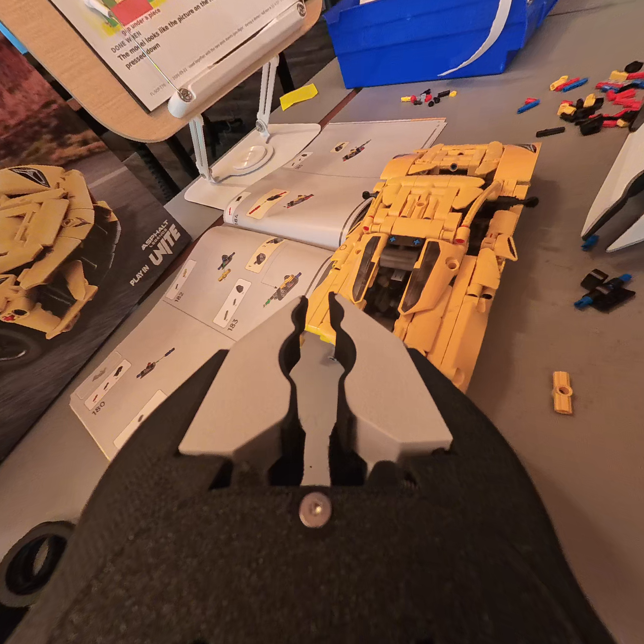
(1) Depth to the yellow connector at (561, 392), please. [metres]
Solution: ~0.163 meters.
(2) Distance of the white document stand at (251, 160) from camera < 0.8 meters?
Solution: Yes.
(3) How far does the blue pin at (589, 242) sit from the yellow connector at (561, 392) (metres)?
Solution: ~0.125 meters.
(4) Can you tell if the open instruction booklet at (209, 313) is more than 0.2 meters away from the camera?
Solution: Yes.
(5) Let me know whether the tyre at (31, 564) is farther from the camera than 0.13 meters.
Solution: Yes.
